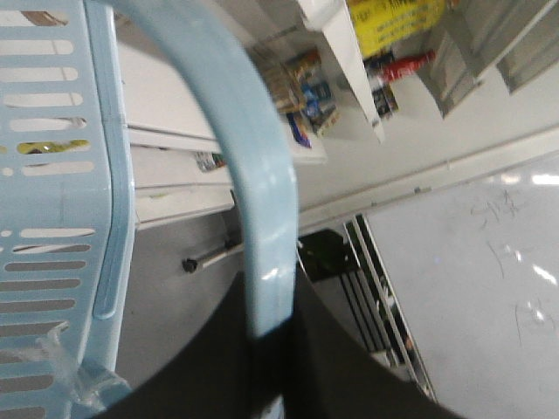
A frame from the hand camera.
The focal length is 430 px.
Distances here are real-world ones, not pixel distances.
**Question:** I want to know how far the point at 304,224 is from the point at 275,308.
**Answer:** 228.9 centimeters

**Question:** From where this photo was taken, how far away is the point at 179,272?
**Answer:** 182.9 centimeters

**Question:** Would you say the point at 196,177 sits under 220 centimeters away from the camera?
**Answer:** yes

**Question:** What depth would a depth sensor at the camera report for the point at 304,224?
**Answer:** 236.5 centimeters

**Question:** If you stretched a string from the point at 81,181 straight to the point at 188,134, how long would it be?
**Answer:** 44.4 centimeters

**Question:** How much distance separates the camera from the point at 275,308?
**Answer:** 9.0 centimeters

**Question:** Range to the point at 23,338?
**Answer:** 23.1 centimeters

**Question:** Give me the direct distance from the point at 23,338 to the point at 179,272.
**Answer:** 163.9 centimeters

